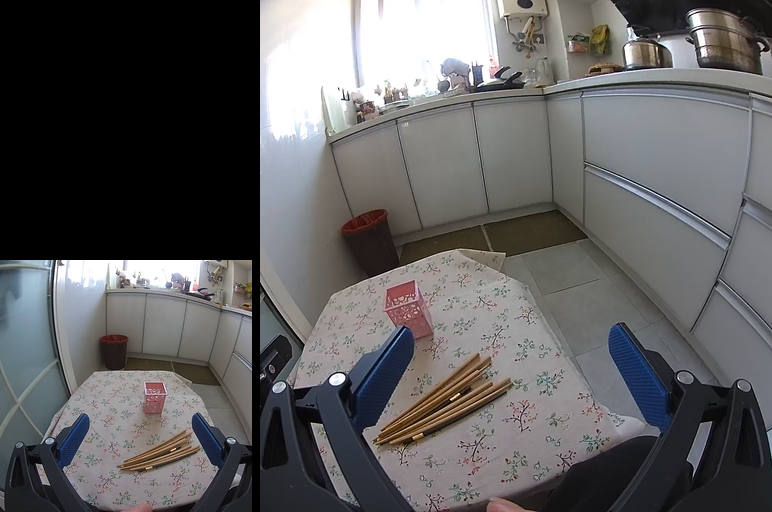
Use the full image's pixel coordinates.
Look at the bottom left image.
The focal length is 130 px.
> Am I right that the pink perforated square plastic holder at pixel <155, 396> is wider than 4 centimetres? True or false?
True
> How long is the pink perforated square plastic holder at pixel <155, 396> in centimeters?
Approx. 12.2 centimetres
> What's the range from the camera to the pink perforated square plastic holder at pixel <155, 396> in centimeters?
Approx. 42.9 centimetres
